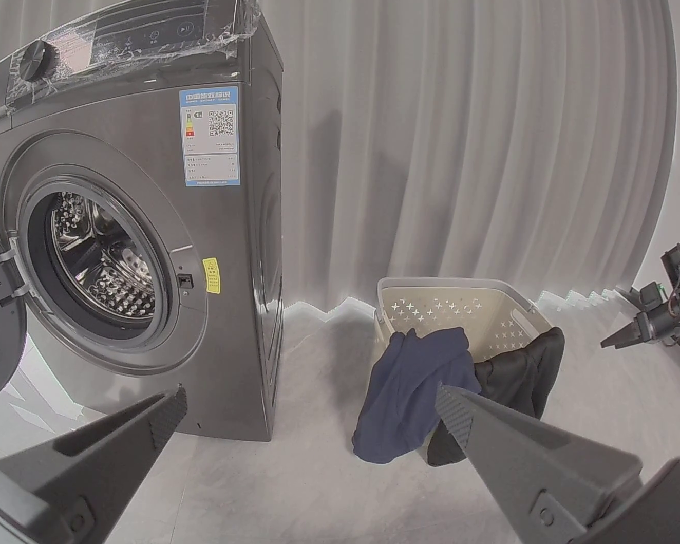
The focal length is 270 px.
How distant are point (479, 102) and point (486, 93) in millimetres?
56

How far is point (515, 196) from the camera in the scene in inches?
36.43

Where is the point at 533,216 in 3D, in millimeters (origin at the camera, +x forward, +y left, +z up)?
(940, -779, 209)

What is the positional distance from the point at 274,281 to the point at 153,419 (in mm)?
500

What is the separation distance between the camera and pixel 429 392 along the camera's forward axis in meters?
0.398

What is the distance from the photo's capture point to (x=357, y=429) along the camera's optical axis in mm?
534

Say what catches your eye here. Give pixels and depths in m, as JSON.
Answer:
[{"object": "washing machine", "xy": [110, 120], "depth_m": 0.213}, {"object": "small yellow sticker", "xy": [212, 275], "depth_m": 0.327}]

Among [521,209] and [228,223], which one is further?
[521,209]

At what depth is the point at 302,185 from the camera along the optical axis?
85.8 cm

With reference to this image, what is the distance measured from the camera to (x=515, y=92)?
2.341 feet

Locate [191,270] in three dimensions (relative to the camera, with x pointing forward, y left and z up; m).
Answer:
(0.329, 0.201, 0.000)

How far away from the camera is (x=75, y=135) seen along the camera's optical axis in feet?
0.700

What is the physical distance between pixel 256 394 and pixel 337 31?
92.5 cm

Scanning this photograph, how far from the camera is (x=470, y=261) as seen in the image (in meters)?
1.034

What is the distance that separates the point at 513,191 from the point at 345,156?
26.21 inches

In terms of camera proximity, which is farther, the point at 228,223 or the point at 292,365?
the point at 292,365

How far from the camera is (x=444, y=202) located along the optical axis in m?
0.891

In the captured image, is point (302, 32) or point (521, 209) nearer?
point (302, 32)
